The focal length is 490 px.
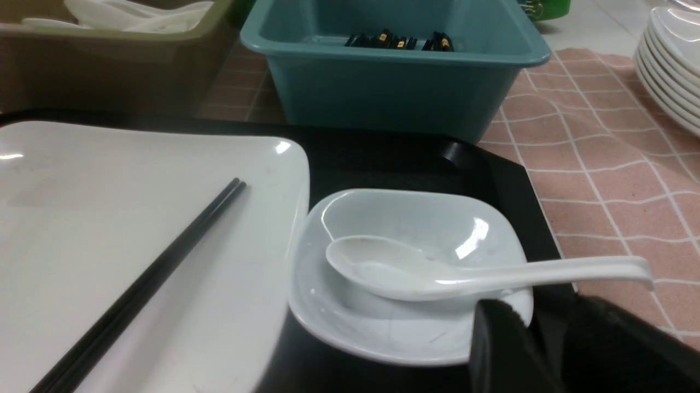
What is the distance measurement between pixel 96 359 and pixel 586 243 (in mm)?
316

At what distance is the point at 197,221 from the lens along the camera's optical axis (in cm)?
32.8

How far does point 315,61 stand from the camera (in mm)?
368

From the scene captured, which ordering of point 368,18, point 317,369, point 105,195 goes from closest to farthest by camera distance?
point 317,369 → point 105,195 → point 368,18

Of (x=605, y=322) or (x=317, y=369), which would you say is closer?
(x=605, y=322)

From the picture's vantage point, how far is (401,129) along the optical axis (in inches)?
16.70

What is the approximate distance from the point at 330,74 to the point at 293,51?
35 mm

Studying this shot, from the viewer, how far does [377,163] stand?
400 millimetres

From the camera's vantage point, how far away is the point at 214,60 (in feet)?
1.47

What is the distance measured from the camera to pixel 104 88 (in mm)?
400

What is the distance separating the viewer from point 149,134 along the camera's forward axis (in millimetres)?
385

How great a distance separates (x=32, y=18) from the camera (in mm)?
454

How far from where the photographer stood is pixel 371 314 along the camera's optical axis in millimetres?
280

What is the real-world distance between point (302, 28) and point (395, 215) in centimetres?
34.0

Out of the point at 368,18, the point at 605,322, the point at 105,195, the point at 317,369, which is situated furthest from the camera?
the point at 368,18

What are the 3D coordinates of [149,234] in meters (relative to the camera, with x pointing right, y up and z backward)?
(-0.134, -0.019, -0.318)

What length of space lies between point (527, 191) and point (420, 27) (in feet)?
1.11

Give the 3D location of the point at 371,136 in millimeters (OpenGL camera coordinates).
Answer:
(10, 59, -420)

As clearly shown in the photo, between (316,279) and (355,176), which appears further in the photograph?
(355,176)

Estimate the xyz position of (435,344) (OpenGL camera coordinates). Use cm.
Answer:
(4.1, -7.4, -26.6)

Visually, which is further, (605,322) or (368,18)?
(368,18)

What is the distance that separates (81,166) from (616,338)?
0.37 m

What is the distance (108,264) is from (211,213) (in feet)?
0.23
